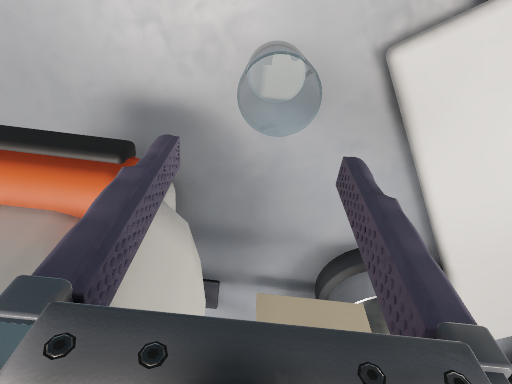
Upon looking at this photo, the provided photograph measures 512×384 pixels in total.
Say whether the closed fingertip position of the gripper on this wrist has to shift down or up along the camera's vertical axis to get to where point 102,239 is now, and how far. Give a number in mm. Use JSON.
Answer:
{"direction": "down", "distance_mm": 29}

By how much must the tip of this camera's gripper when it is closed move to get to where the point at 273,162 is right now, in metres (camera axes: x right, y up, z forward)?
(0.018, 0.019, 0.217)

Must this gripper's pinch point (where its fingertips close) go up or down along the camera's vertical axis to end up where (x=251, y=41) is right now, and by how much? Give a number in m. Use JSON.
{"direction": "up", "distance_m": 0.130}

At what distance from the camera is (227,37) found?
0.317m

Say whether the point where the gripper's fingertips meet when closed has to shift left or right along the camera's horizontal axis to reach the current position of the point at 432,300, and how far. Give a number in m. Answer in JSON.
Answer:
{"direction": "right", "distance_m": 0.044}

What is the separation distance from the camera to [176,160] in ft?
0.517

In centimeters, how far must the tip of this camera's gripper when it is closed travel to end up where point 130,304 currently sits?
10.2

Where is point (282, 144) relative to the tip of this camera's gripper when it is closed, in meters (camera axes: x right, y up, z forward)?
(0.028, 0.038, 0.205)

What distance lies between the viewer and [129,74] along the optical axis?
33.8 cm

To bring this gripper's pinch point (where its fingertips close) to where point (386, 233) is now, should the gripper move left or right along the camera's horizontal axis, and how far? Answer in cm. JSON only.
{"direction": "right", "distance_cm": 4.2}

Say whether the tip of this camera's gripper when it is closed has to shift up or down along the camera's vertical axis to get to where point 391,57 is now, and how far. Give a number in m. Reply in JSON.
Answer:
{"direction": "up", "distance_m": 0.108}

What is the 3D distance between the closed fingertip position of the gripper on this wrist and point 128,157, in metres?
0.104

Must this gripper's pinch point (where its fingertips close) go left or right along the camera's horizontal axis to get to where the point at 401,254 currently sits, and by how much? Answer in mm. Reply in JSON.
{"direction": "right", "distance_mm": 43}

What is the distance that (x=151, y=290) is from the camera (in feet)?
0.628

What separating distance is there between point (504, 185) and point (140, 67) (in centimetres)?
41.0

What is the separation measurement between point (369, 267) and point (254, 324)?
68 millimetres

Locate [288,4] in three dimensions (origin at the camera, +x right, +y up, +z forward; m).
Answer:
(0.030, 0.172, 0.301)

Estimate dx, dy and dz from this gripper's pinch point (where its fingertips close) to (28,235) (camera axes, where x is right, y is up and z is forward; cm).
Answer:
(-12.3, -3.9, 0.7)

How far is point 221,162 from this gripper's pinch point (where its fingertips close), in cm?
22.4

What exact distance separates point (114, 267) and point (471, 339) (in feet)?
0.299
